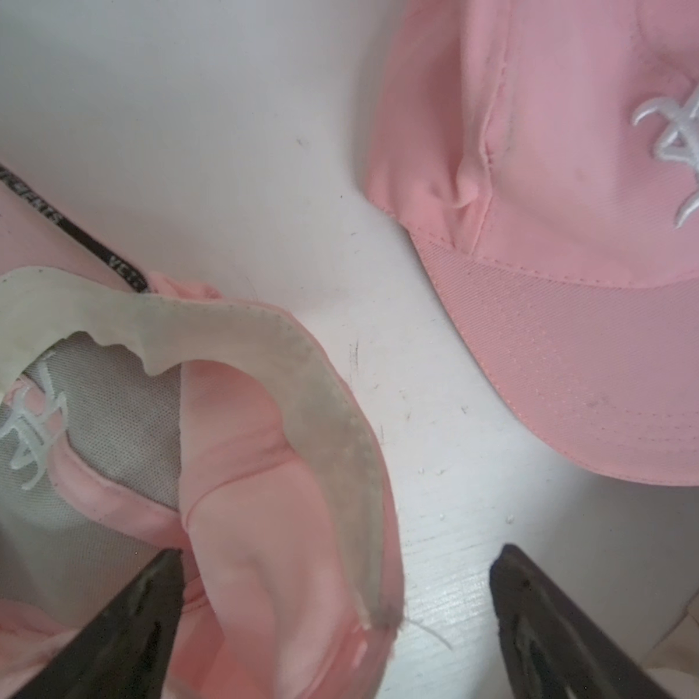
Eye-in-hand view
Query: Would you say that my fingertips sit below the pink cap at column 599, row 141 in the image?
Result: yes
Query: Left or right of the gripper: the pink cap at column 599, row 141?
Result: right
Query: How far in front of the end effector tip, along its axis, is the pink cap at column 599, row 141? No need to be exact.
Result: 3 in
